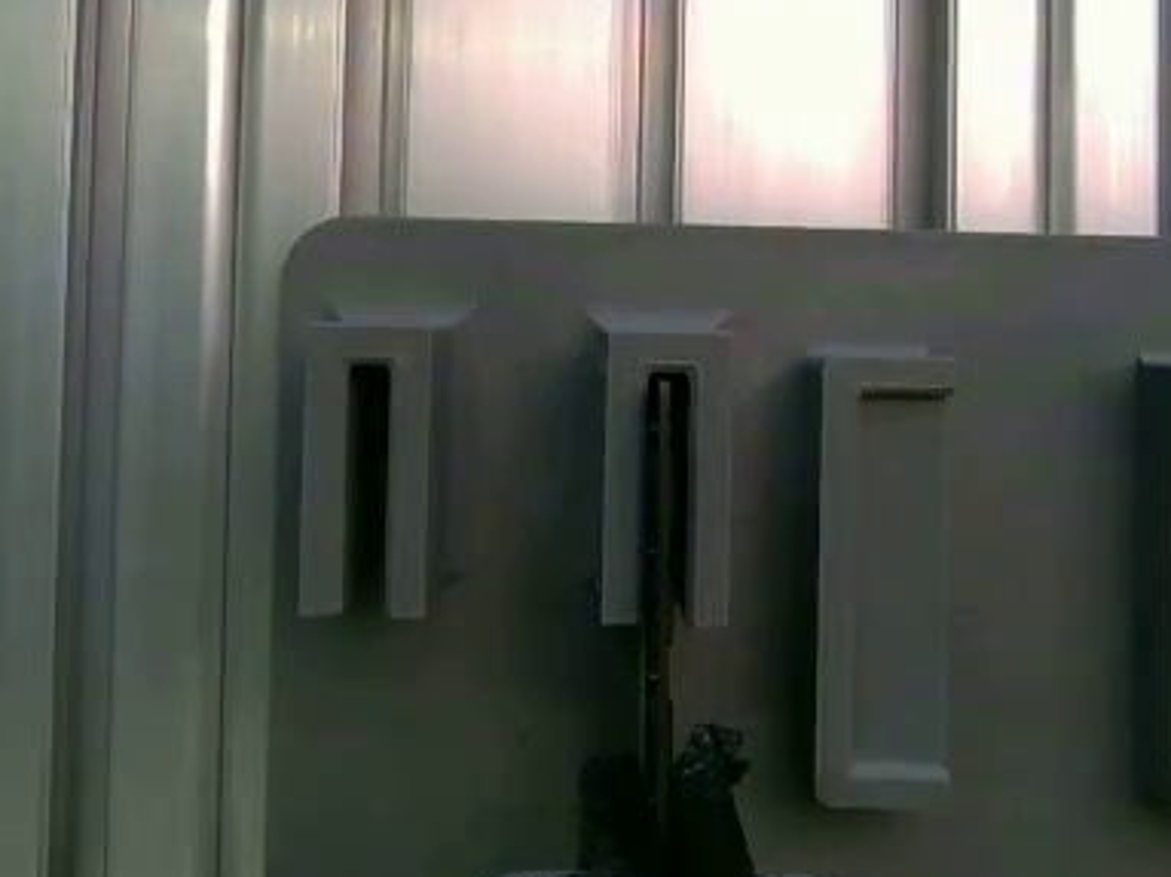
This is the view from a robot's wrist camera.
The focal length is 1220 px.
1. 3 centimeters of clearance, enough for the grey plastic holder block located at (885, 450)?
yes
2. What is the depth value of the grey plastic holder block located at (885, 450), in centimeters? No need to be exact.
16 centimeters
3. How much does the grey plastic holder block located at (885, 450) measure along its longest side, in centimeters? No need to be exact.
6 centimeters
